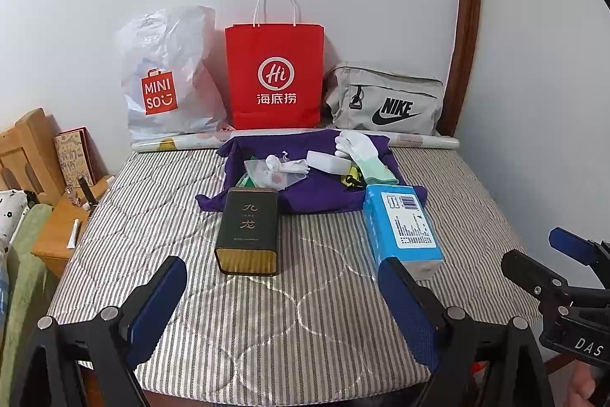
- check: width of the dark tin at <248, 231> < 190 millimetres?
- yes
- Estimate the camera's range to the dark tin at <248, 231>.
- about 329 millimetres
